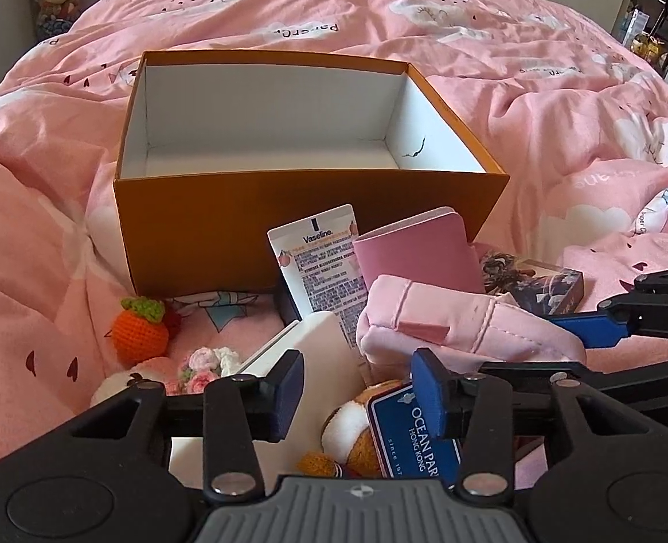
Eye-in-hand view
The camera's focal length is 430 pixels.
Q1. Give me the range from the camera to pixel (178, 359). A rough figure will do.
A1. 303 mm.

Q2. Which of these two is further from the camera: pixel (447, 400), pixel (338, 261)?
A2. Pixel (338, 261).

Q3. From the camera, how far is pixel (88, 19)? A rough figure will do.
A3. 765 mm.

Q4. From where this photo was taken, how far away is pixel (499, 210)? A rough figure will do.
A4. 456 mm.

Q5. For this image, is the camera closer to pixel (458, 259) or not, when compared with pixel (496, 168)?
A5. Yes.

